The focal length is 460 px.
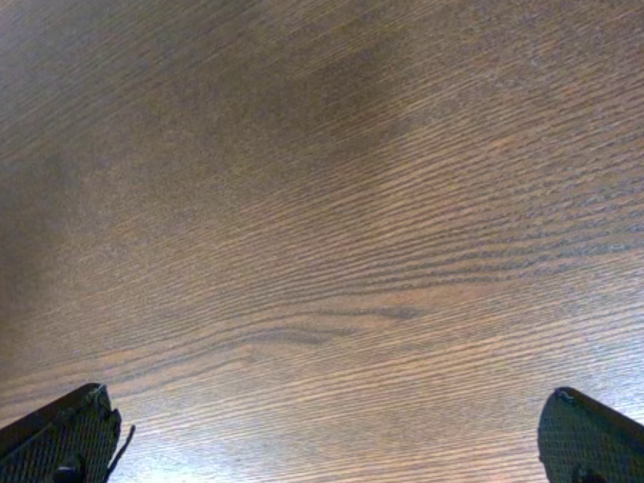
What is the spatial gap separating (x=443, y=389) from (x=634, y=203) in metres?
0.120

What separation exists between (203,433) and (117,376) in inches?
2.78

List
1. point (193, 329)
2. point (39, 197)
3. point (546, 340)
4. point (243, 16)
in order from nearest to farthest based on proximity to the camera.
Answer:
point (546, 340) < point (243, 16) < point (193, 329) < point (39, 197)

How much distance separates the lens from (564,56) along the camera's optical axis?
0.653 feet

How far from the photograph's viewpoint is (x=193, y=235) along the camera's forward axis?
0.900 feet

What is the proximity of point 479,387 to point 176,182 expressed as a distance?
0.660 feet

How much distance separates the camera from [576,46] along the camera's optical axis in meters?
0.197

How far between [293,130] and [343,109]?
30 millimetres

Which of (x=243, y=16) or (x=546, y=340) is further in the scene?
(x=243, y=16)

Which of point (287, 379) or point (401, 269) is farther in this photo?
point (287, 379)

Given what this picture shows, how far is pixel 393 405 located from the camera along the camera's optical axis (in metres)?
0.237

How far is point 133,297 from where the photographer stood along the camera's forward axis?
0.294 m

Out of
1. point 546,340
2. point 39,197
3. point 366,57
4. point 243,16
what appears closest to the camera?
point 546,340

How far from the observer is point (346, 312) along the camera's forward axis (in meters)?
0.243

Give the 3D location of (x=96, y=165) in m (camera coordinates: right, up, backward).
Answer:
(-0.145, 0.049, -0.298)

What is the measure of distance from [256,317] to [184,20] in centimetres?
17.6

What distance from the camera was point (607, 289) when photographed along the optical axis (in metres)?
0.199

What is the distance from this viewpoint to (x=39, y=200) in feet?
1.044

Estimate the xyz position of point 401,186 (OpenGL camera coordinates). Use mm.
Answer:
(39, 27, -228)

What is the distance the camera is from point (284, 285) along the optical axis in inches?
10.04

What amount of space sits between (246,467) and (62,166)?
0.227 meters

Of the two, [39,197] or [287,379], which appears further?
[39,197]

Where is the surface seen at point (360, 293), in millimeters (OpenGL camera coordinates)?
(20, -27, -240)
